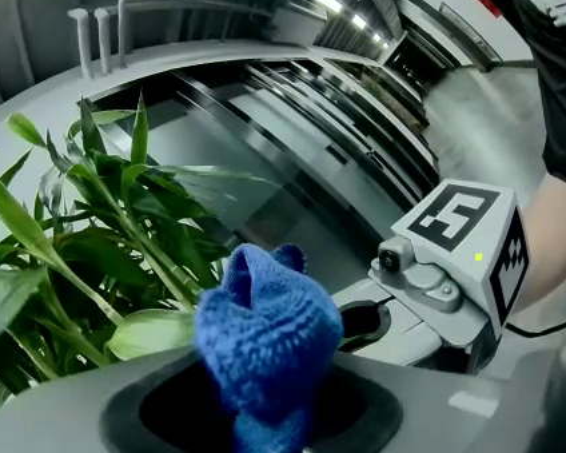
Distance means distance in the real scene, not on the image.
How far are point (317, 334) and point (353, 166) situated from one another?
180.6cm

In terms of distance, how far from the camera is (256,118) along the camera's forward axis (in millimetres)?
1401

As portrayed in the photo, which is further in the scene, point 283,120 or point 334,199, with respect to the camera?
point 283,120

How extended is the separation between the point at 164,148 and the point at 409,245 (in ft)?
3.829

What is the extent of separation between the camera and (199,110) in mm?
1218

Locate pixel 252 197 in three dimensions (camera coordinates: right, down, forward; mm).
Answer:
(-156, -157, 1054)

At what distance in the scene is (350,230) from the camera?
1273mm

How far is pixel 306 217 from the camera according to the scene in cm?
116.5

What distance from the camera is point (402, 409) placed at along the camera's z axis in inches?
1.90

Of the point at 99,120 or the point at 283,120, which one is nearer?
the point at 99,120

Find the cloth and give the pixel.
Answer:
(267,338)

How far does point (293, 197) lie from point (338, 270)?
488 millimetres

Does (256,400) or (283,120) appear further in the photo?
(283,120)

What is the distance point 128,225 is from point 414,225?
318 millimetres

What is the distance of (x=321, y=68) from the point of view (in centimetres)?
264.0

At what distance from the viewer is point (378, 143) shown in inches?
92.30

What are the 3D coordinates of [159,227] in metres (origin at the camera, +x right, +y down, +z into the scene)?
(-0.178, -0.001, 0.259)

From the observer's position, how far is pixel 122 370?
5.3cm
